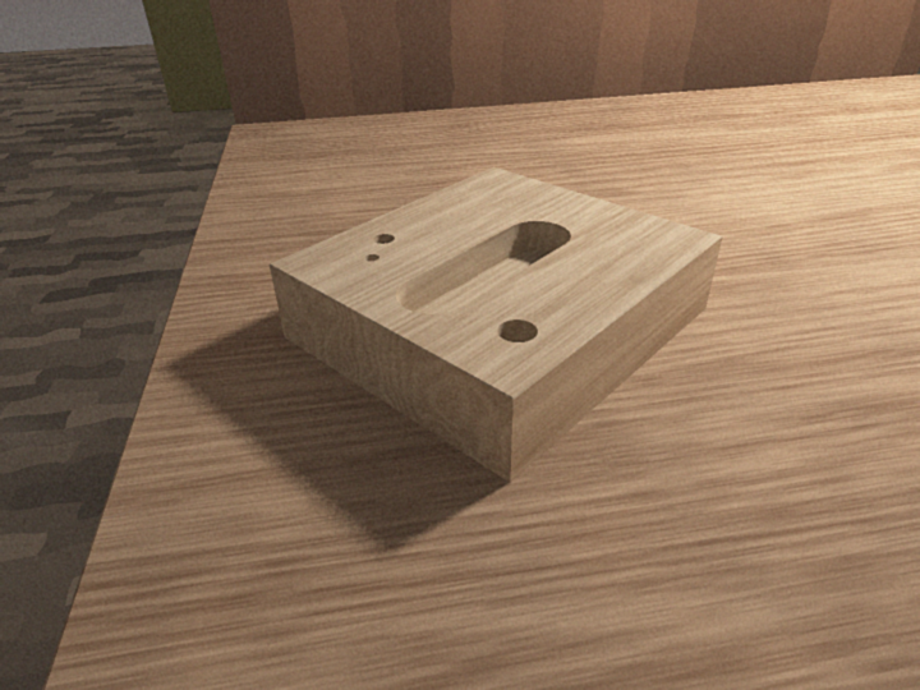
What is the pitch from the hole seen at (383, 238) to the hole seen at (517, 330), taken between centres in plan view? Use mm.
111
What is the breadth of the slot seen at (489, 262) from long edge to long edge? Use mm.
35
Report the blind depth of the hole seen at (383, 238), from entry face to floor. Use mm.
5
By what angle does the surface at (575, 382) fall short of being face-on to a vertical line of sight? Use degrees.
90
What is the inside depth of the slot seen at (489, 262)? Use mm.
19
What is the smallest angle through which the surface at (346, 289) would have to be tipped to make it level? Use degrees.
0
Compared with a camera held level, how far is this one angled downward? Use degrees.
36
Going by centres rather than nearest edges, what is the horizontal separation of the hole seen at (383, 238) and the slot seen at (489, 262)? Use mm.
62
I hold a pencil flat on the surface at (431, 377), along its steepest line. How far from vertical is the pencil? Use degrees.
0
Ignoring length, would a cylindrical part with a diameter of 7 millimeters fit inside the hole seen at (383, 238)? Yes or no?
Yes.
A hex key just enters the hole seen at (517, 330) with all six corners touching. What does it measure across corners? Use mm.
17
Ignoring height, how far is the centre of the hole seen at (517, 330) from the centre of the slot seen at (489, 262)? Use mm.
62
